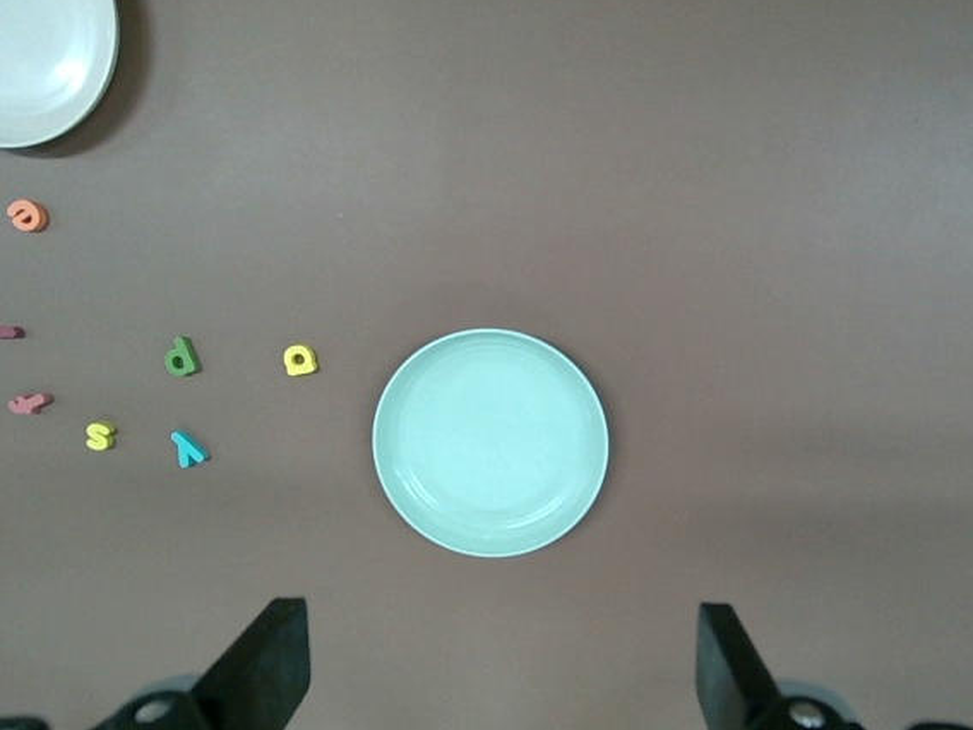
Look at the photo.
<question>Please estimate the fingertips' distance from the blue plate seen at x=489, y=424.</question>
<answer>16.2in</answer>
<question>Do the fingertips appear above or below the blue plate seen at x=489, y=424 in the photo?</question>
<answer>below</answer>
